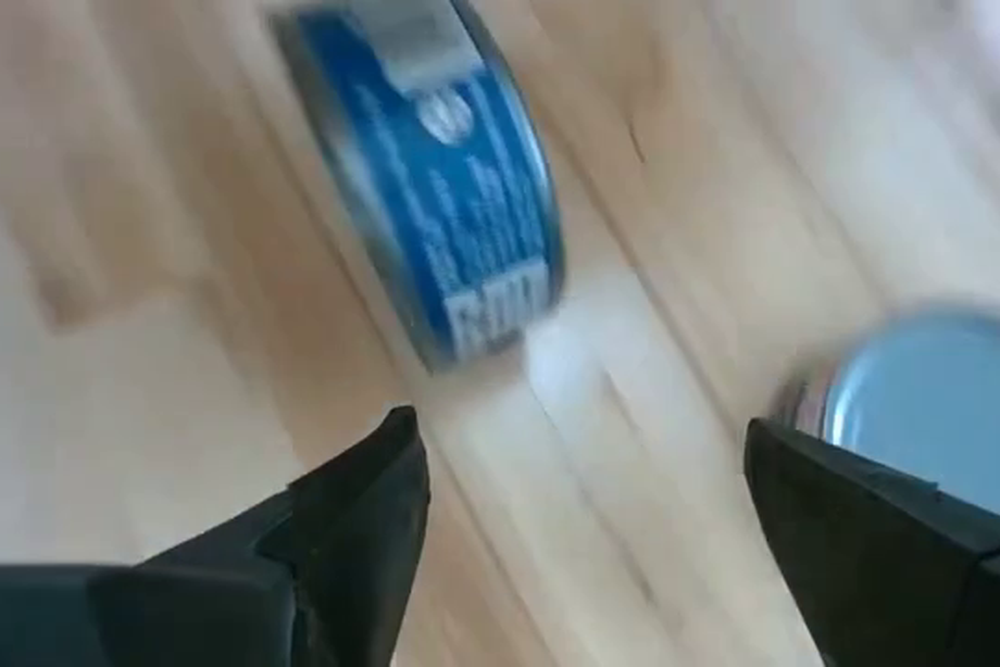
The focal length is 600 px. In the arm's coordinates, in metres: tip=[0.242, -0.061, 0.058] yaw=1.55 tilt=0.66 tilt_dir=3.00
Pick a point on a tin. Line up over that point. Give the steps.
Tin: pixel (384, 91)
Going straight down, the gripper lands at: (555, 467)
Error right in the picture ≈ -0.040 m
Error up in the picture ≈ 0.061 m
Picture right, in the arm's axes = (cos(yaw), sin(yaw)) = (cos(1.55), sin(1.55)) = (0.021, 1.000)
Picture up, in the arm's axes = (-sin(yaw), cos(yaw)) = (-1.000, 0.021)
Move = error right × picture right + error up × picture up = -0.040 × (0.021, 1.000) + 0.061 × (-1.000, 0.021) = (-0.062, -0.039) m
Target = tip + move = (0.242, -0.061) + (-0.062, -0.039) = (0.180, -0.100) m
Length of the move = √((-0.062)² + (-0.039)²) = 0.073 m
Already lined up (within 0.02 m)? 0.073 ≥ 0.02, so no
